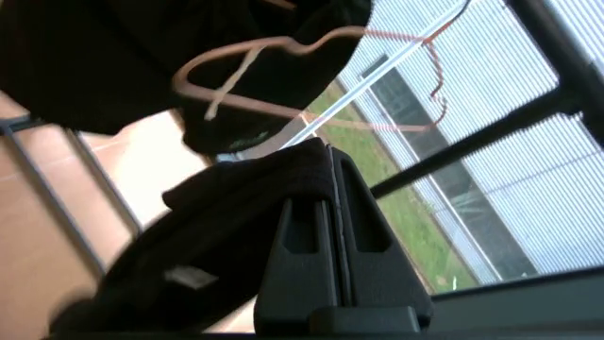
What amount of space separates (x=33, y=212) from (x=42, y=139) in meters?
0.247

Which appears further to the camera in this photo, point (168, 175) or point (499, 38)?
point (168, 175)

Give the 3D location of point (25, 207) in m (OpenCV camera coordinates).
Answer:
(-0.808, 0.109, 0.891)

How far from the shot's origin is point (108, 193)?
3.413ft

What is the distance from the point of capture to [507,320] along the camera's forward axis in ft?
3.019

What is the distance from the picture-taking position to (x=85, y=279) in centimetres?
91.4

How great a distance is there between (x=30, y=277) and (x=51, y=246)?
89 millimetres

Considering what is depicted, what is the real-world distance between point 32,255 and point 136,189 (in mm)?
340

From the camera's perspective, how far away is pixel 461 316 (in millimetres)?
1014

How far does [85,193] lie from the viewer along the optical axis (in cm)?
99.8

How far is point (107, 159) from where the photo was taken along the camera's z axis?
3.535 ft

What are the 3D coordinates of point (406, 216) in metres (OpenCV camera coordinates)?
(0.382, 0.168, 1.111)

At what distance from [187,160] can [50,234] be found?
513mm

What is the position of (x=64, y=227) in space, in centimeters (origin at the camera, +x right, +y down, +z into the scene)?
(-72.1, 17.4, 93.0)

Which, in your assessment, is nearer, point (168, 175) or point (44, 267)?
point (44, 267)

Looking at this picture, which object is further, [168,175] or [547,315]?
[168,175]

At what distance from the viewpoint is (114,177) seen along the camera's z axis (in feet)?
3.509

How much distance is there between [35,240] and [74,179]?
0.209 m

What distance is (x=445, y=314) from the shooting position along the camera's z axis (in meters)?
1.054

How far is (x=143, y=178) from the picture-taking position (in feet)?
3.706

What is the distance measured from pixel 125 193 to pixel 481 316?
1258 mm
